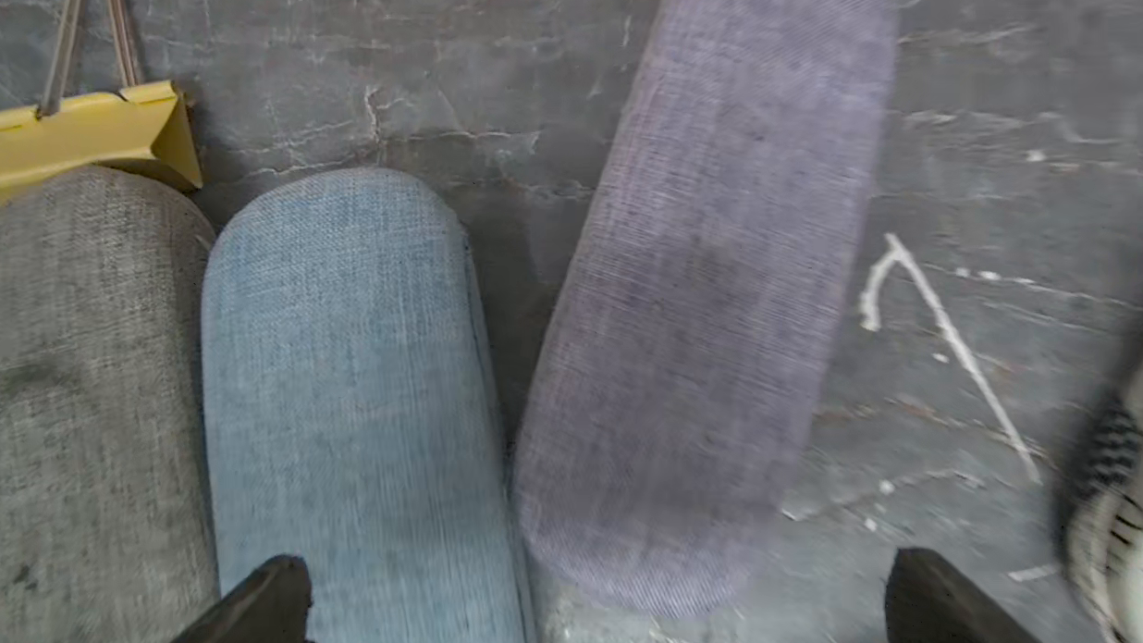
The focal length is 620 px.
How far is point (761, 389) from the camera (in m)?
0.14
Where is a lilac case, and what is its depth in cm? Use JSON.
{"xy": [708, 257], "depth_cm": 13.4}
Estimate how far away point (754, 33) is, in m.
0.14
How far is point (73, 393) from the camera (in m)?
0.14
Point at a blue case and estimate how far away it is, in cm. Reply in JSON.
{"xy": [360, 440], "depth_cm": 13.0}
